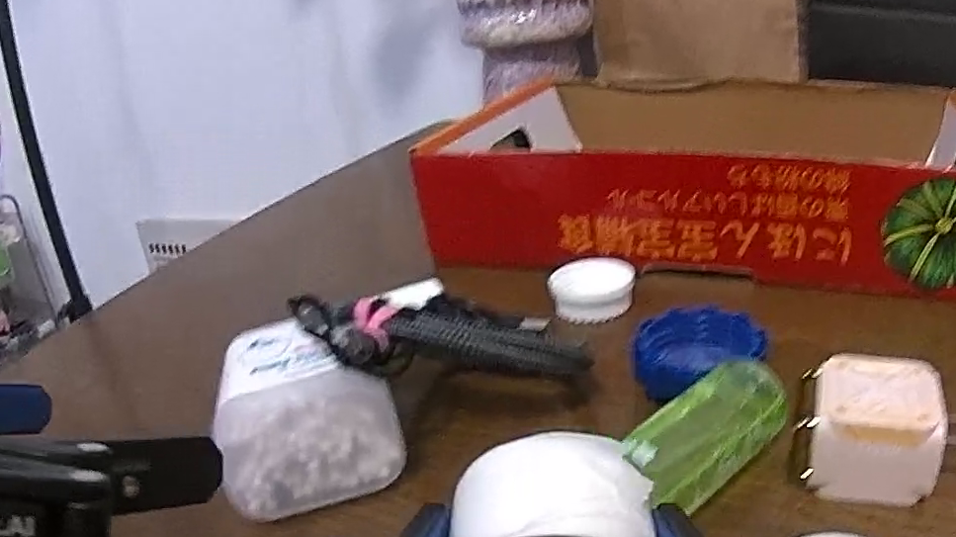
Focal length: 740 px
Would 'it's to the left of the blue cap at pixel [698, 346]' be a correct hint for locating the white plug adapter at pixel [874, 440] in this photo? No.
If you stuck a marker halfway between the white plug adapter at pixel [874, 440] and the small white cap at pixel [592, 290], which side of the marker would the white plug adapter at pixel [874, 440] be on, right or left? Right.
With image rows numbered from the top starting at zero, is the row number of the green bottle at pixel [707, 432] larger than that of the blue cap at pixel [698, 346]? Yes.
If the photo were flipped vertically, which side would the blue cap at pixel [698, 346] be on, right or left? Right.
